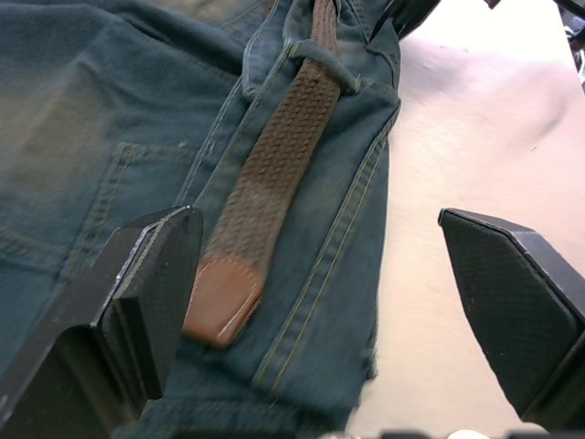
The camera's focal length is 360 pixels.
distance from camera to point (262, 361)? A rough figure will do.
15 centimetres
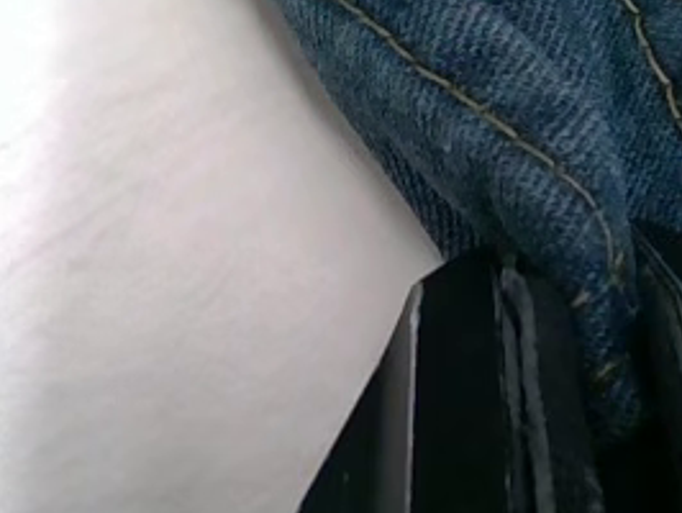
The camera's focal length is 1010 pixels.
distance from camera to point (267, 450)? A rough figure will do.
10 centimetres
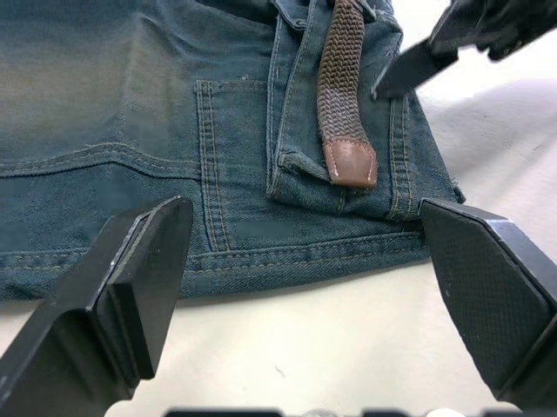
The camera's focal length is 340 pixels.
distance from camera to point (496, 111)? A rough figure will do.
24 centimetres
